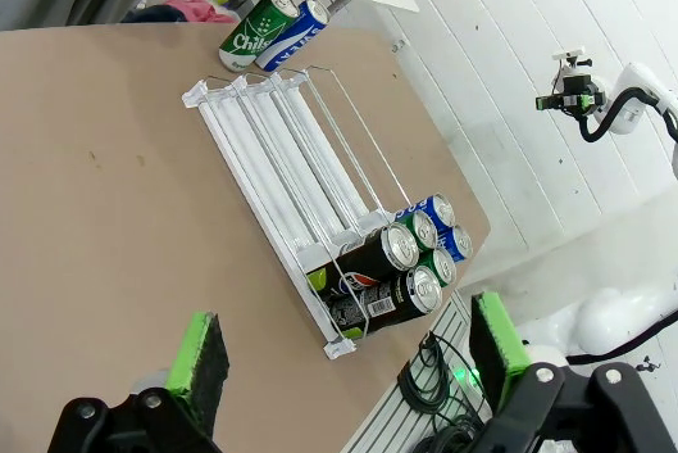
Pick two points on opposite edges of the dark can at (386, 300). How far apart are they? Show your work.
True span ~ 4.8 cm
Opposite edges: (380, 285), (395, 324)
Span in pixels = sqrt((395 - 380)**2 + (324 - 285)**2) = 42 px
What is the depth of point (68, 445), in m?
0.07
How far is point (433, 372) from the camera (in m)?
0.92
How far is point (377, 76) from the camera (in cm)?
101.8
